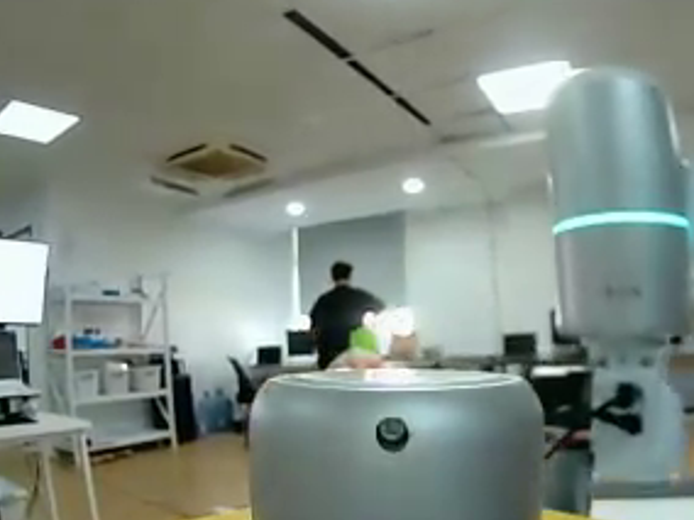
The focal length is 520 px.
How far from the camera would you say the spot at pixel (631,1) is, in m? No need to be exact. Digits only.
2.18

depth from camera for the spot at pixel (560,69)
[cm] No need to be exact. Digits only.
297

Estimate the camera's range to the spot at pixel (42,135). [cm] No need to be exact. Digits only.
343

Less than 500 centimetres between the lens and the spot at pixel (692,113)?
Yes.

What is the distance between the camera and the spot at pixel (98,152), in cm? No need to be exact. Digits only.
397

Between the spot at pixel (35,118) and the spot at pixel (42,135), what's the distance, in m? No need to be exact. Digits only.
0.31

